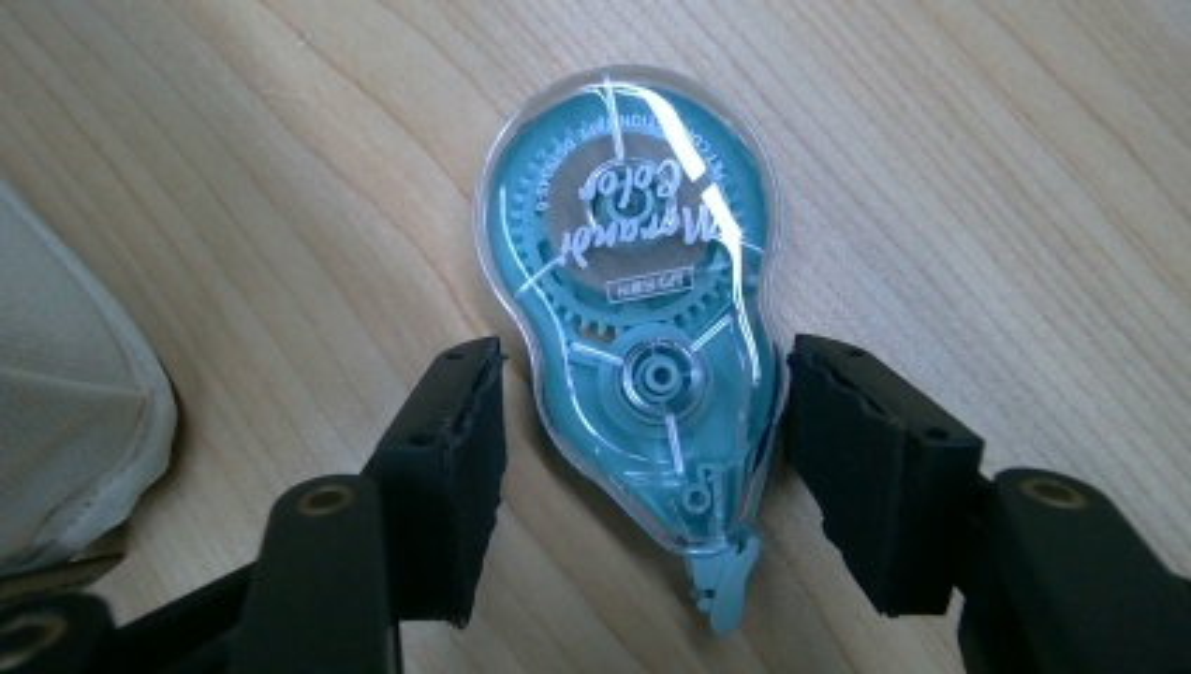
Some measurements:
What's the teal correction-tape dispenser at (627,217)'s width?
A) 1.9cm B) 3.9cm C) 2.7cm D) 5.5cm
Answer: B) 3.9cm
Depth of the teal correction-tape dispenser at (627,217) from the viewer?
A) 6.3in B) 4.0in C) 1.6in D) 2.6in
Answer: B) 4.0in
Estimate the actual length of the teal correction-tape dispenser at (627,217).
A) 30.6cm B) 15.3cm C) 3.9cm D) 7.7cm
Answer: D) 7.7cm
